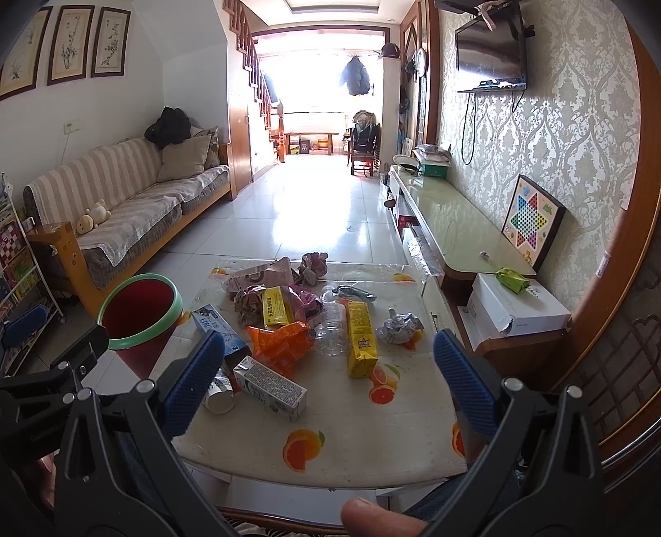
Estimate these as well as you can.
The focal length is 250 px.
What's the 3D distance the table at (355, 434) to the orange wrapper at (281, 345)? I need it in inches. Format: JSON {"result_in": 7.0}
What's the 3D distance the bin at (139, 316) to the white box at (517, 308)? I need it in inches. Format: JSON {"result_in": 40.8}
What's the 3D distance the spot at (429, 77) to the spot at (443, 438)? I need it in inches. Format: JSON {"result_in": 91.8}
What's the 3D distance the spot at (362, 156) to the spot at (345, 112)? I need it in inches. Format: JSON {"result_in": 59.3}
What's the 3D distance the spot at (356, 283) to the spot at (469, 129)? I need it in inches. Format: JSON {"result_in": 53.4}
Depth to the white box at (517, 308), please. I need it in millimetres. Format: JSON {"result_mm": 545}
